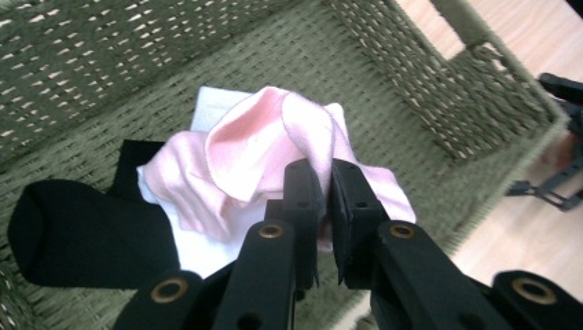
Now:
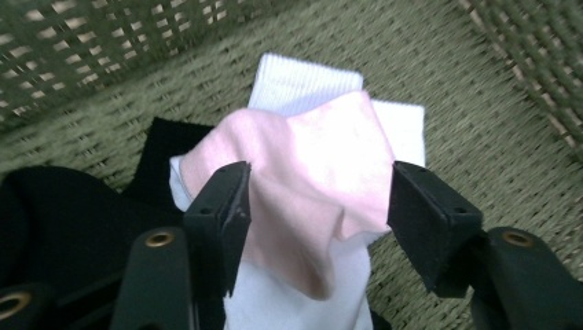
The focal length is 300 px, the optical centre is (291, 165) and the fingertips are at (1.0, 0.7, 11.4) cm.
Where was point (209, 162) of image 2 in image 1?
[161, 168]
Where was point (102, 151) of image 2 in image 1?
[88, 166]
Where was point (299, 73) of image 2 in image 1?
[227, 99]
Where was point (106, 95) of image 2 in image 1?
[87, 126]
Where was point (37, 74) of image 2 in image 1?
[38, 117]
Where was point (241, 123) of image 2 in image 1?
[179, 141]
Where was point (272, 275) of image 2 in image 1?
[208, 236]
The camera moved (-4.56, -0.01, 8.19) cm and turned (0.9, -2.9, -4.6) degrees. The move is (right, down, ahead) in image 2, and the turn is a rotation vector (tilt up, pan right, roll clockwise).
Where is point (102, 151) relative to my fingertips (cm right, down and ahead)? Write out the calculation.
Match in image 1: (88, 166)
Lens distortion: small
Without the rotation = (88, 166) rotated by (-0.9, 2.9, 4.6) degrees = (110, 155)
Shift in x = 110 − 102 = 8 px, too small to triangulate
Estimated depth ≈ 18.0 cm
Right of the camera ≈ -11.5 cm
Down from the camera ≈ -0.8 cm
Offset = (right, down, depth) − fingertips = (-11.5, -0.8, 18.0) − (1.0, 0.7, 11.4) = (-12.5, -1.5, 6.6) cm
Between the fingers? no
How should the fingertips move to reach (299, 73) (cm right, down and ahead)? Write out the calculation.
Match in image 1: (227, 99)
Lens distortion: small
Without the rotation = (227, 99) rotated by (-0.9, 2.9, 4.6) degrees = (248, 100)
Shift in x = 248 − 299 = -51 px
Pixels from centre = 248 − 291 = -43 px
Depth = (focal length × move right − pixels from centre × move ahead) ÷ shift = (300 × (-4.56) − (-43) × 8.19) ÷ (-51) = (-1368 − (-352.17)) ÷ (-51) = -1015.83 ÷ (-51) = 19.9 cm
Right of the camera = (x − centre x) × depth ÷ focal length = (299 − 291) × 19.9 ÷ 300 = 0.5 cm
Down from the camera = (y − centre y) × depth ÷ focal length = (73 − 165) × 19.9 ÷ 300 = -6.1 cm
Offset = (right, down, depth) − fingertips = (0.5, -6.1, 19.9) − (1.0, 0.7, 11.4) = (-0.5, -6.8, 8.5) cm
Between the fingers? no
